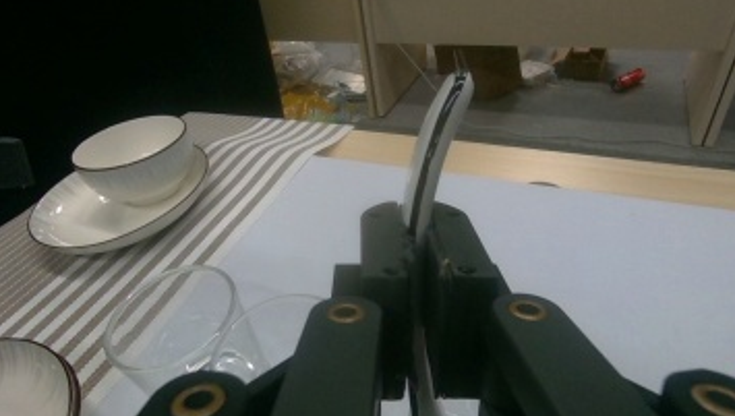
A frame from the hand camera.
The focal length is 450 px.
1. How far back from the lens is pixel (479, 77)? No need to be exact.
Looks like 1.9 m.
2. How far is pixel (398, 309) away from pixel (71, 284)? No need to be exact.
About 0.4 m.
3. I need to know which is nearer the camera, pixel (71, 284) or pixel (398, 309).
Pixel (398, 309) is nearer the lens.
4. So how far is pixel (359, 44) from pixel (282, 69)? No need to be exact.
They're about 0.8 m apart.
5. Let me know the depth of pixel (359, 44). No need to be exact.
It's roughly 1.8 m from the lens.
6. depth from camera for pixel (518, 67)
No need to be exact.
Pixel (518, 67) sits about 1.9 m away.
